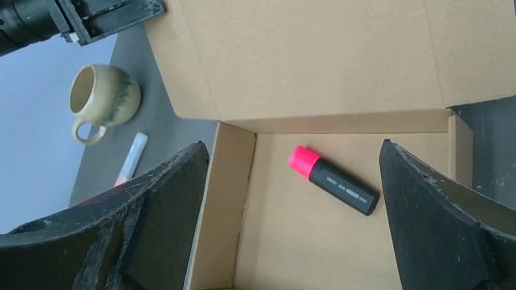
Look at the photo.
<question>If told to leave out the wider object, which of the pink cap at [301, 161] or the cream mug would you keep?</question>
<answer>the pink cap</answer>
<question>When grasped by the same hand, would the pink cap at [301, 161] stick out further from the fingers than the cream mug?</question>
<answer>no</answer>
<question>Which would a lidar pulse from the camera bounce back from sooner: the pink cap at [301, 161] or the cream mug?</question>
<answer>the pink cap</answer>
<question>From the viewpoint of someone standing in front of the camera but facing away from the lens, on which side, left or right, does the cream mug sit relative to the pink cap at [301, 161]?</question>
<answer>left</answer>
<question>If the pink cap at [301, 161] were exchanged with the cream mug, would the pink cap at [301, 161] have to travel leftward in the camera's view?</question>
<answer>yes</answer>
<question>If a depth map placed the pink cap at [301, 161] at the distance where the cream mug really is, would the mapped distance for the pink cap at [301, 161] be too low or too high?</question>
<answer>too high</answer>
